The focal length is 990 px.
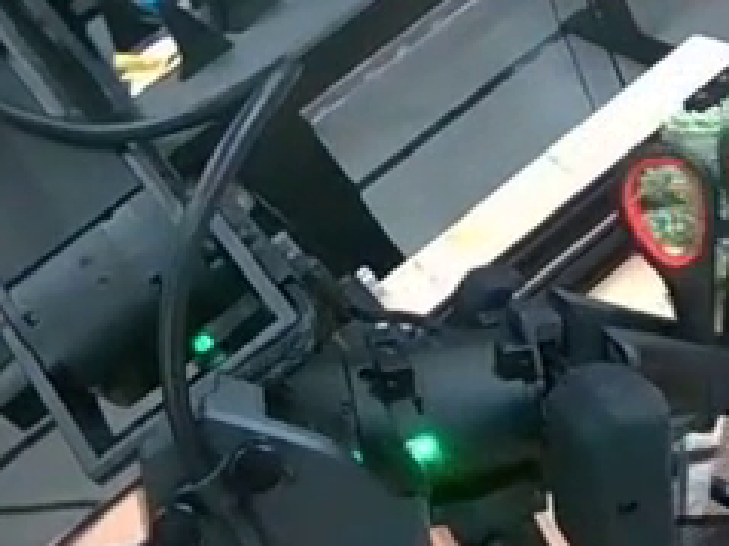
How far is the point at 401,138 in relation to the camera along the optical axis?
3057 millimetres

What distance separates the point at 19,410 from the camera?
93.9cm

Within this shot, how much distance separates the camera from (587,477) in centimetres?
25.8

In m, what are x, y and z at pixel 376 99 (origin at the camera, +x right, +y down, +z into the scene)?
(0.060, -0.569, 3.399)

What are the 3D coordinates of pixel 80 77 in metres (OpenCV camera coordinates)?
(-0.088, -0.061, 0.347)

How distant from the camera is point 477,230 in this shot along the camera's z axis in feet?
2.522

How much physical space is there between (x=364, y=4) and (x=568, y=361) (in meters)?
0.667

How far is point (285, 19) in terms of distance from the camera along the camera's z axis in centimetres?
96.9

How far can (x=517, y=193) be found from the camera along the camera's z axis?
778 mm

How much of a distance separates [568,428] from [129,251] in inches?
5.53

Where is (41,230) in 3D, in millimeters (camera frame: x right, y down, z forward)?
(-92, -11, 315)

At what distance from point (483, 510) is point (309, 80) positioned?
0.672m

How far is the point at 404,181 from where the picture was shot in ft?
9.319

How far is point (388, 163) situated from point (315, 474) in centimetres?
268.7

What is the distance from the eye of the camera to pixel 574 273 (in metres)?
0.644

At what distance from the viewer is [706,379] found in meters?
0.302
